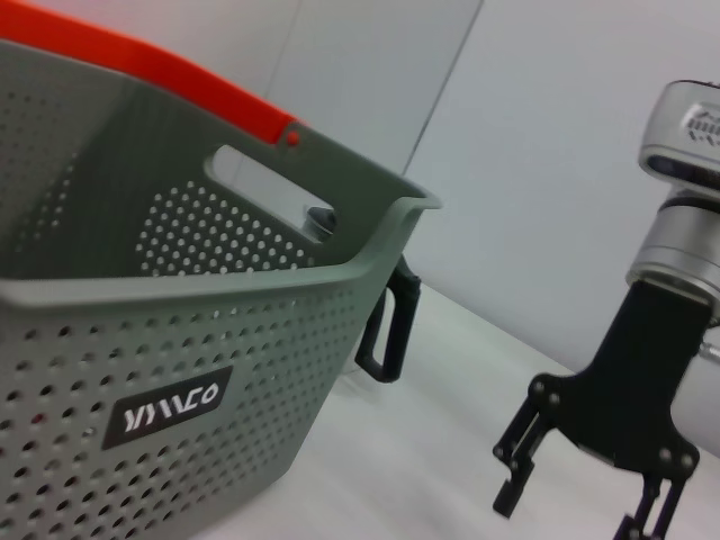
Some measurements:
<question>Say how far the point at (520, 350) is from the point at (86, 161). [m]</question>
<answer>0.587 meters</answer>
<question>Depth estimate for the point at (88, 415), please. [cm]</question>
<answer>22.3 centimeters</answer>
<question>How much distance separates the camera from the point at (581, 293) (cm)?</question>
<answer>89.9 centimeters</answer>
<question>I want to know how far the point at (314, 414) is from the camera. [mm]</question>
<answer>397 millimeters</answer>
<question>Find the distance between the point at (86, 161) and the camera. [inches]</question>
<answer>18.4 inches</answer>
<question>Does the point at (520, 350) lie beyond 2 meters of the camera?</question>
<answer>no</answer>
